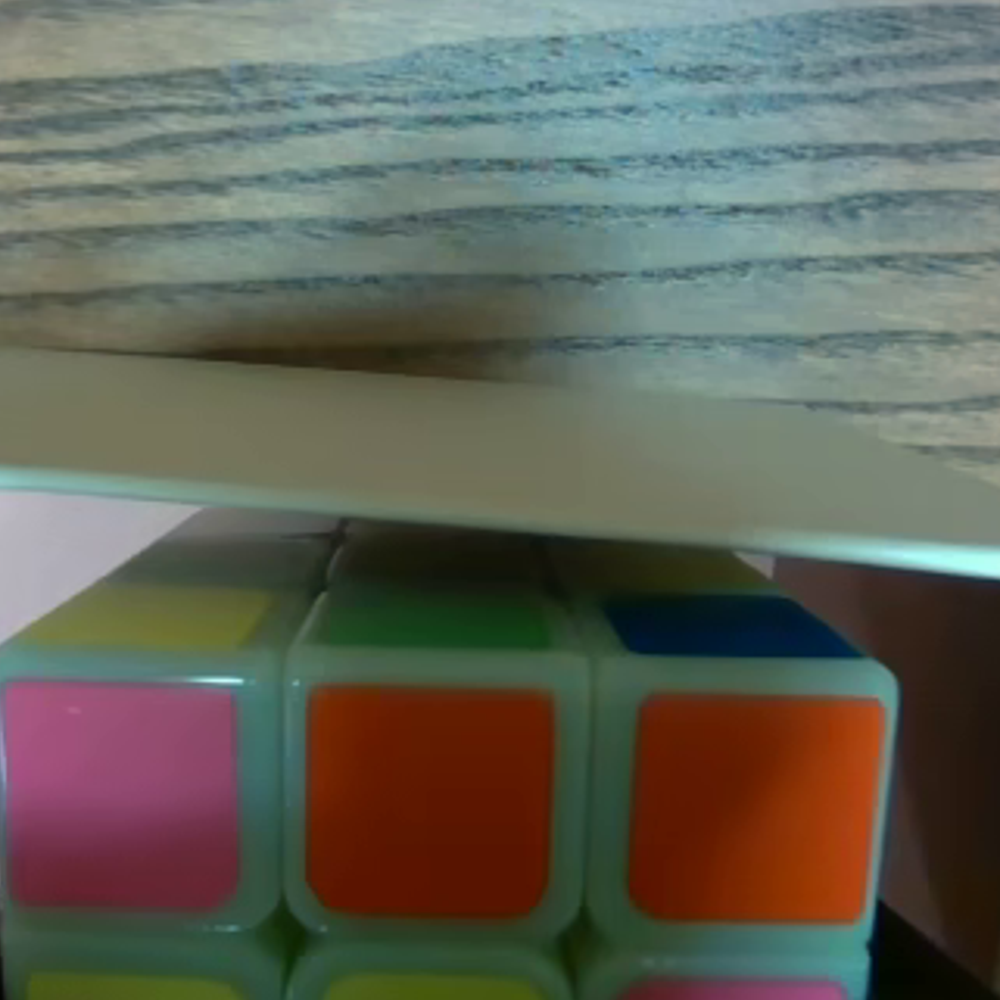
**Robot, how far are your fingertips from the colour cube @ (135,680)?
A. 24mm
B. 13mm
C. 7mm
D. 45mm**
D

